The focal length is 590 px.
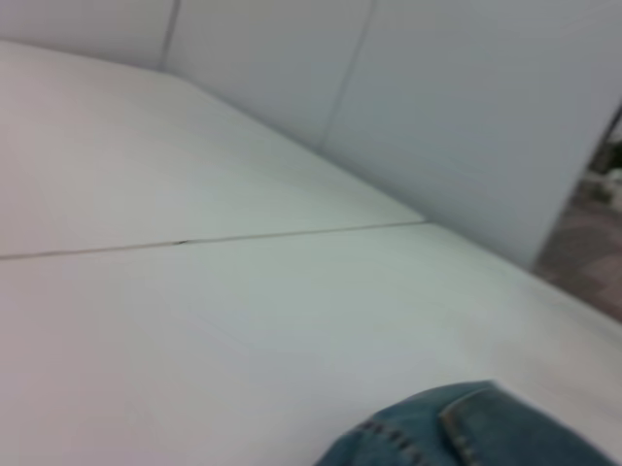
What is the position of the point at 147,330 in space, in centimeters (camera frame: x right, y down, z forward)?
(-9.3, 5.6, 35.2)

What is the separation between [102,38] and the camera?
1032 millimetres

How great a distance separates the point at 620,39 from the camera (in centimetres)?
72.4

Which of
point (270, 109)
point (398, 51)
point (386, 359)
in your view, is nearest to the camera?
point (386, 359)

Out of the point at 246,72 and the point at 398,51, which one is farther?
the point at 246,72

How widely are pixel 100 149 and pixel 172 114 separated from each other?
267mm

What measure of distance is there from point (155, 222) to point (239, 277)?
0.09 metres

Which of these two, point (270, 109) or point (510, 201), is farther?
point (270, 109)

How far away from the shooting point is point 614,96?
733 millimetres

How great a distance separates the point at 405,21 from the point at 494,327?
20.34 inches

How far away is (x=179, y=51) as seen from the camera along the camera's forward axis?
1.16 metres

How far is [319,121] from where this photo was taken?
98.4cm

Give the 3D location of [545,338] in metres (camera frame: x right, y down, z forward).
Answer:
(0.235, 0.100, 0.582)

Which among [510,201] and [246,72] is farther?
[246,72]

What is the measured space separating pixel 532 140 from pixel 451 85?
0.14 m

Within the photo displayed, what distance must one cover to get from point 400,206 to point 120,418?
0.64 metres

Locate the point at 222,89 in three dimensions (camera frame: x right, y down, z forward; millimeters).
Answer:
(-153, -272, 1105)

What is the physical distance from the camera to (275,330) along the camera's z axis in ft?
1.33

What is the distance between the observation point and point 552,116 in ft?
2.54

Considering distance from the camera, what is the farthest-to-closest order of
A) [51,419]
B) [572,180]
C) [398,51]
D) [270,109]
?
1. [270,109]
2. [398,51]
3. [572,180]
4. [51,419]

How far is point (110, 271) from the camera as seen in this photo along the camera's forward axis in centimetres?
39.9

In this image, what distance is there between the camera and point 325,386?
14.42 inches

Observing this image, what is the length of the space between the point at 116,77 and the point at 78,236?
60.0 cm
